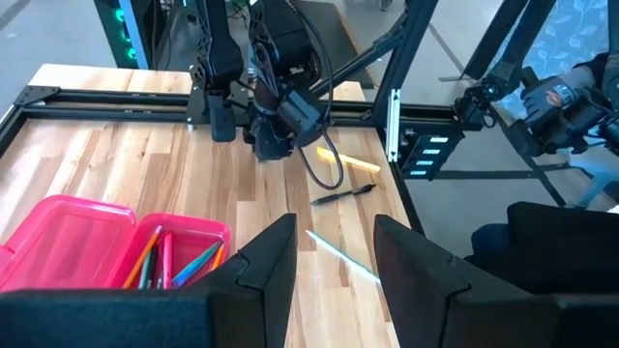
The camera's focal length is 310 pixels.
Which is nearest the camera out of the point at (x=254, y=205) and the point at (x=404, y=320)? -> The point at (x=404, y=320), it seems.
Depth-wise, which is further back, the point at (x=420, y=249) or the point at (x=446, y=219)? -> The point at (x=446, y=219) is further.
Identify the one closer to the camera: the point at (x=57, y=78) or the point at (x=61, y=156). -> The point at (x=61, y=156) is nearer.
